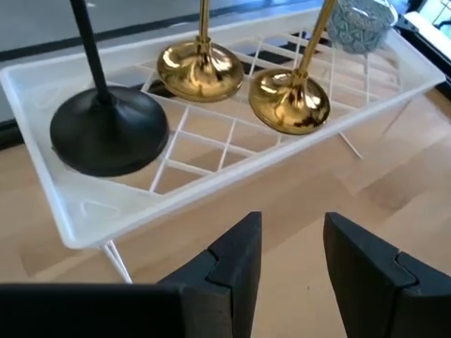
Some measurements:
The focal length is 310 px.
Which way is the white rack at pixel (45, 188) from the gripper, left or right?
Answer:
Left
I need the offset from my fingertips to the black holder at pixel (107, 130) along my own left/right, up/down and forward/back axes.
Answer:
Left: 10.1 cm, then up: 1.8 cm, then forward: 7.6 cm
